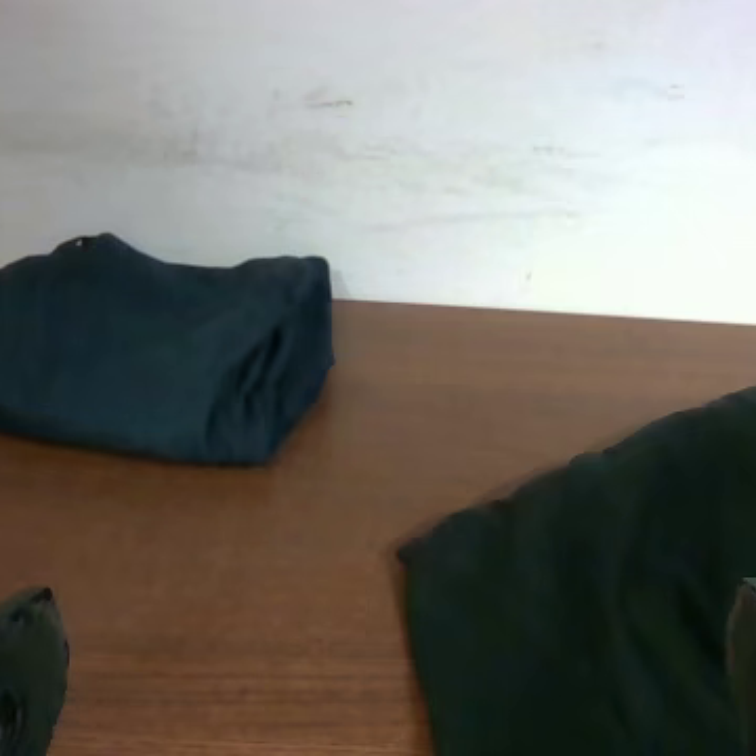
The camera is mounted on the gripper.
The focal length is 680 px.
Along the approach axis only, how far from the fingertips to the navy garment at pixel x=101, y=347? Report lengths in mm.
317 millimeters

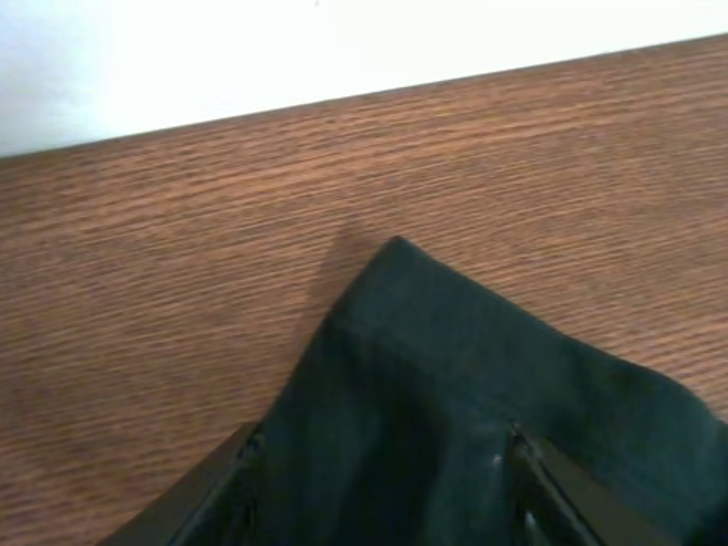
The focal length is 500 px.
Along the approach axis only, how far from the fingertips to the dark cloth at pixel x=435, y=364? Report lengths in mm.
27 millimeters

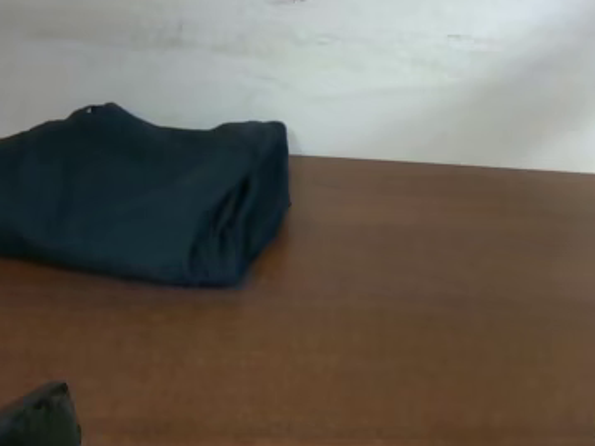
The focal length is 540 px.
Along the approach axis only, how far from the fingertips to the navy garment at pixel x=115, y=194? Report lengths in mm.
315 millimeters

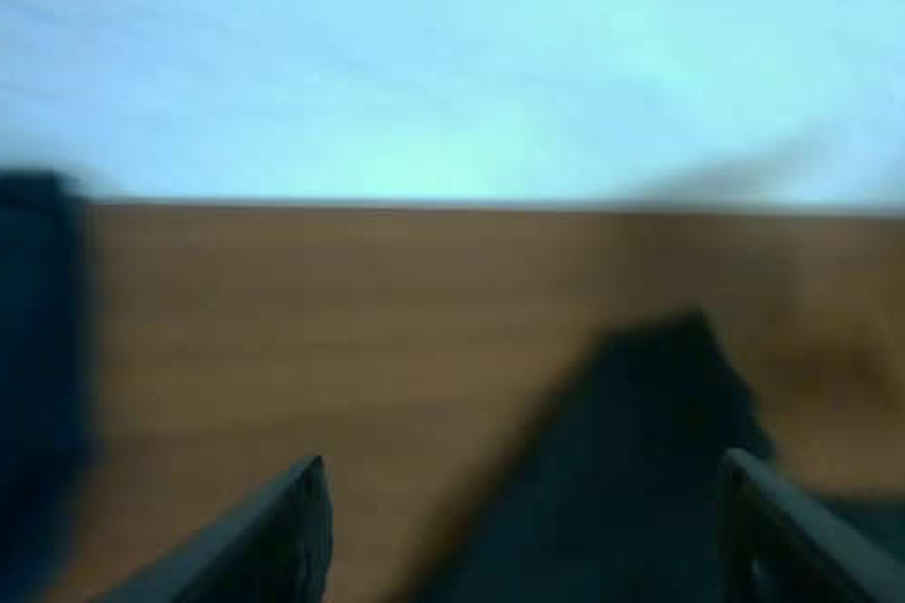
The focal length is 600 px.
Along the approach axis only, how far from the fingertips to the navy garment at pixel x=11, y=281? Report lengths in mm.
180 millimeters

